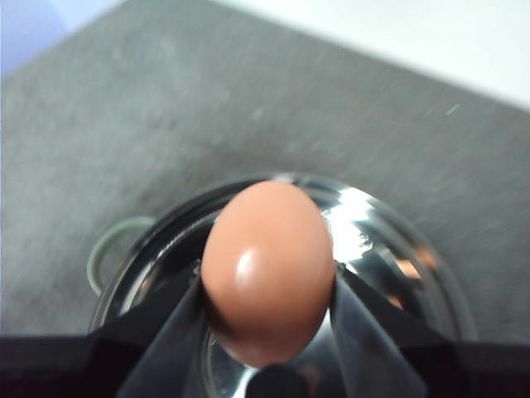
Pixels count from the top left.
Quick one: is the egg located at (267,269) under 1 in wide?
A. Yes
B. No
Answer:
B
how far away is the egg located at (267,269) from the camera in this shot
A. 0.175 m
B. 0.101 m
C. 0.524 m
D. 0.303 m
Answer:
B
